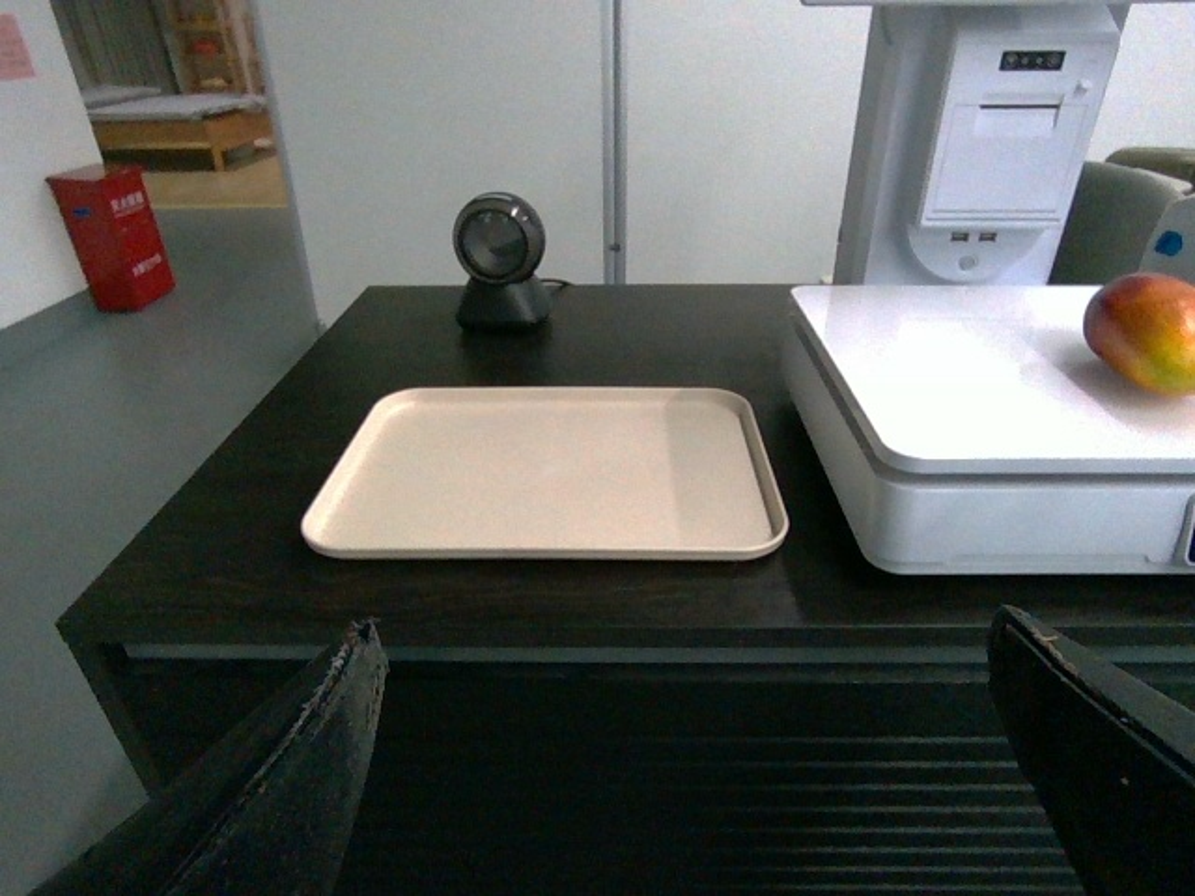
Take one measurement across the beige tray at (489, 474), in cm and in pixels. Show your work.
Real span ≈ 30.3 cm
Edges: (331, 474), (772, 474)
Span in the image = 772 - 331 = 441 px
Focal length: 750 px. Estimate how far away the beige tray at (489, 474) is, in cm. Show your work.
Distance = focal length · real span / span in the image = 750 · 30.3 / 441 = 51.5 cm
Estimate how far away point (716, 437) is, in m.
0.574
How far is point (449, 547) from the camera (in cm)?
44.7
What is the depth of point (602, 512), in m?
0.491
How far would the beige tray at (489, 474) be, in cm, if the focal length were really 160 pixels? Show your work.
Distance = focal length · real span / span in the image = 160 · 30.3 / 441 = 11.0 cm
